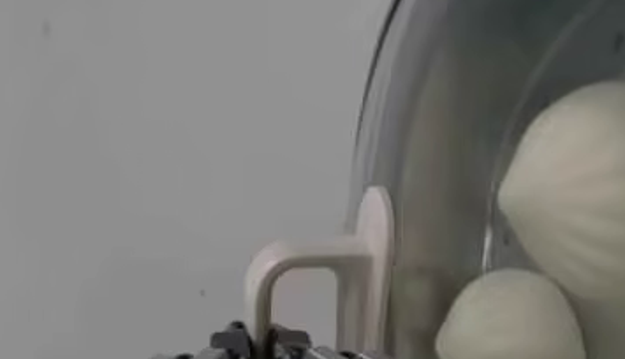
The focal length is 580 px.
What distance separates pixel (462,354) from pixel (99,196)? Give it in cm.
32.4 cm.
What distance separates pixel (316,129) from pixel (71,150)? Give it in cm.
21.0 cm.
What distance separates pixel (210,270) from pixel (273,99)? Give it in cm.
15.6 cm.
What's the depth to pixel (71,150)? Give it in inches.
18.5 in.
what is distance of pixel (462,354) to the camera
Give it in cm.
27.9 cm.
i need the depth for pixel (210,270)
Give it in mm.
488 mm.
